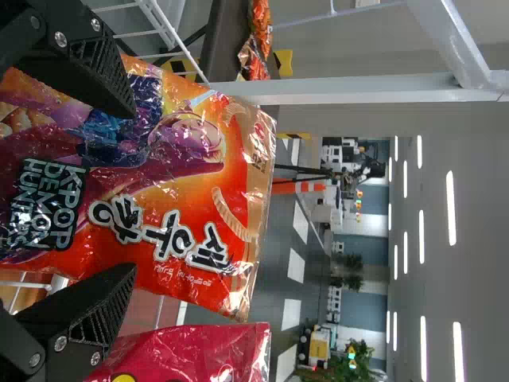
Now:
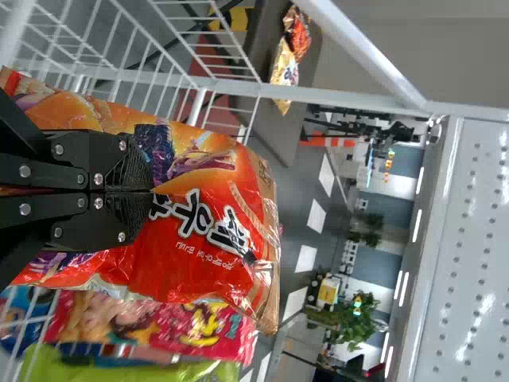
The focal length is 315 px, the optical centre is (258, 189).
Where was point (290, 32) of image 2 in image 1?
[247, 68]
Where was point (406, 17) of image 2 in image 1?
[360, 54]
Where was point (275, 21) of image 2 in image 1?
[230, 56]
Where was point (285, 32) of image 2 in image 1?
[241, 68]
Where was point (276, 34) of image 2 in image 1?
[232, 70]
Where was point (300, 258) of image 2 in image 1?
[285, 313]
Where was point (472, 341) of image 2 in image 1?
out of view
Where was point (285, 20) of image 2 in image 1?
[241, 56]
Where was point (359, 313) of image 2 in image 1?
[355, 365]
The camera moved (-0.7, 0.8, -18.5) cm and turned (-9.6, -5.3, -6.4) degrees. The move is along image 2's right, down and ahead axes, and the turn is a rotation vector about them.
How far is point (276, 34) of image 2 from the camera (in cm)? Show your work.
In image 1: (232, 70)
Lens distortion: small
Corrected for the turn = (232, 70) rotated by (9.6, 5.3, 6.4) degrees = (278, 5)
Disparity in y = 5 - 34 = -29 px
Pixels from centre = 5 - 189 = -184 px
Depth = (focal length * move down - pixels from centre * move ahead) / disparity = (315 * 0.8 - (-184) * (-18.5)) / (-29) = (252 - 3404) / (-29) = -3152 / (-29) = 108.7 cm
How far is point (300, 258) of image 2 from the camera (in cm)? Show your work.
In image 1: (285, 313)
Lens distortion: small
Corrected for the turn = (285, 313) rotated by (9.6, 5.3, 6.4) degrees = (302, 260)
Disparity in x = 302 - 300 = 2 px, too small to triangulate
Depth by eye ≈ 589.1 cm
